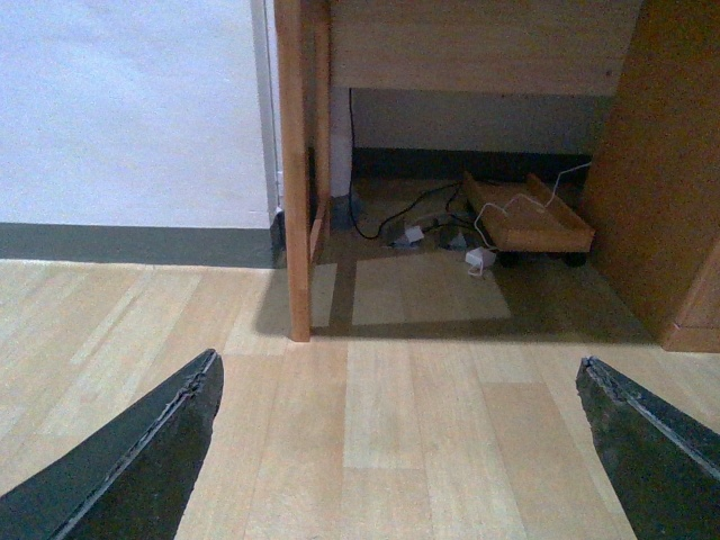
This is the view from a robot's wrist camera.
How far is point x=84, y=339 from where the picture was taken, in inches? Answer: 35.7 in
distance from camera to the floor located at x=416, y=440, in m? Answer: 0.707 m
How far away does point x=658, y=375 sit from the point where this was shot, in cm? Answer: 85.8 cm
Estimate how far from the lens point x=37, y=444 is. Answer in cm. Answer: 67.7 cm
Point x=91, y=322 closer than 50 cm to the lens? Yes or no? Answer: No
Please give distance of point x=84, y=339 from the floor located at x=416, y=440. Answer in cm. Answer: 69.2 cm
